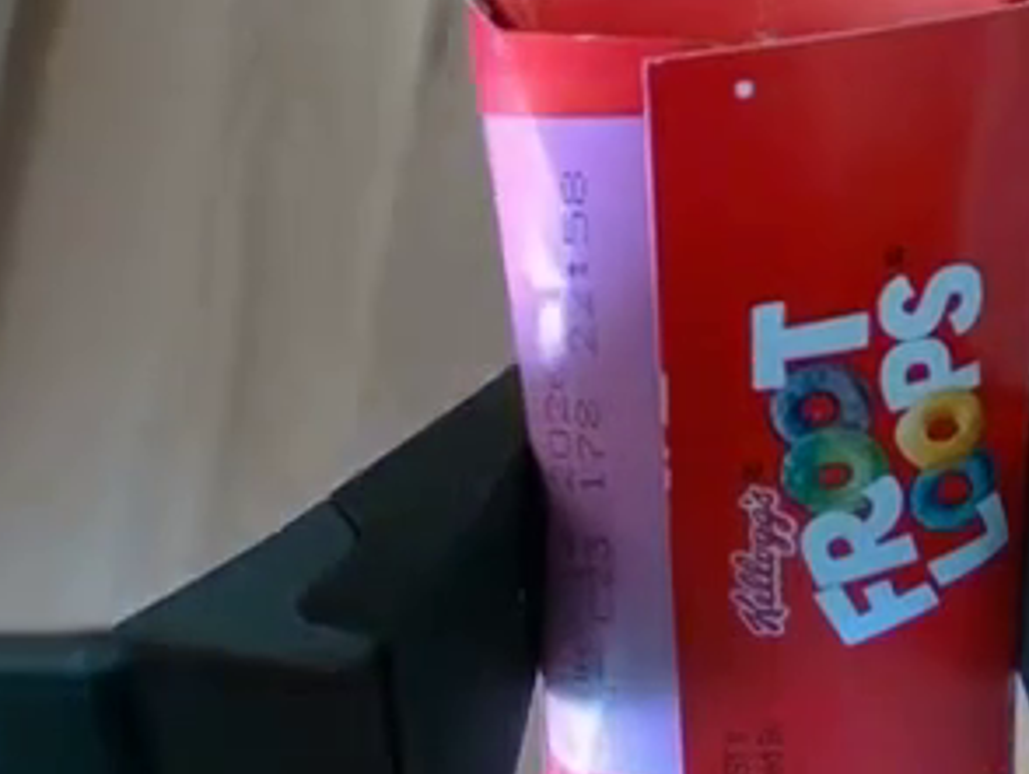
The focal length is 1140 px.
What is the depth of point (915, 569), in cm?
8.7
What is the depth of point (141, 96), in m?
0.25
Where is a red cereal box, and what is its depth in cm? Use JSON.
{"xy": [761, 85], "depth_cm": 7.8}
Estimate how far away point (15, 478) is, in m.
0.24
